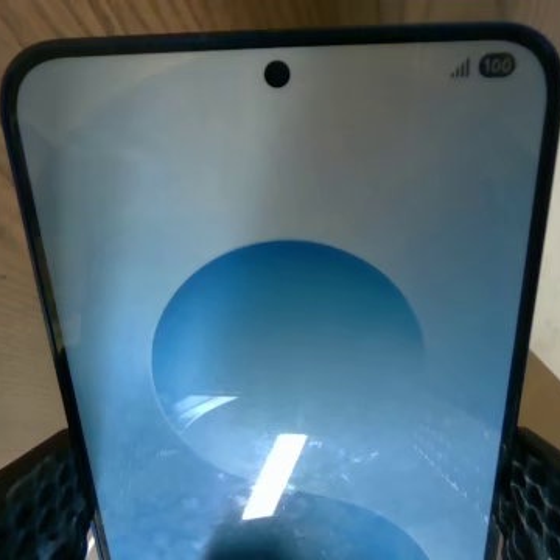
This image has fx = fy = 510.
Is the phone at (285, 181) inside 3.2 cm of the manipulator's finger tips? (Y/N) N
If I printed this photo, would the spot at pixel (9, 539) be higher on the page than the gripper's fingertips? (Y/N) N
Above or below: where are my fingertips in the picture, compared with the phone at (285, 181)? below
